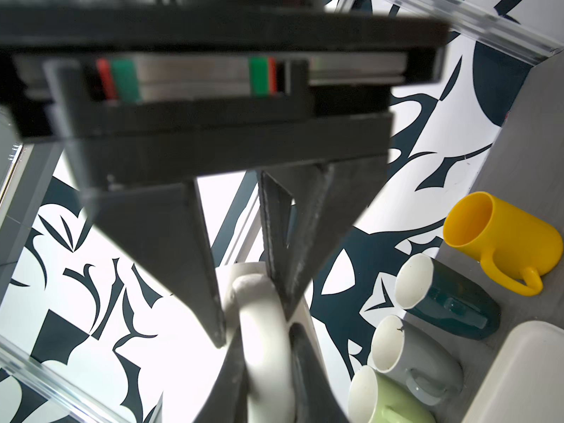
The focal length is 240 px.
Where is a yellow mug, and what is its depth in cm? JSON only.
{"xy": [515, 244], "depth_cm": 28.9}
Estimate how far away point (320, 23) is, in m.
0.04
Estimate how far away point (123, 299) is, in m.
0.63
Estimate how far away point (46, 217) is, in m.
0.66
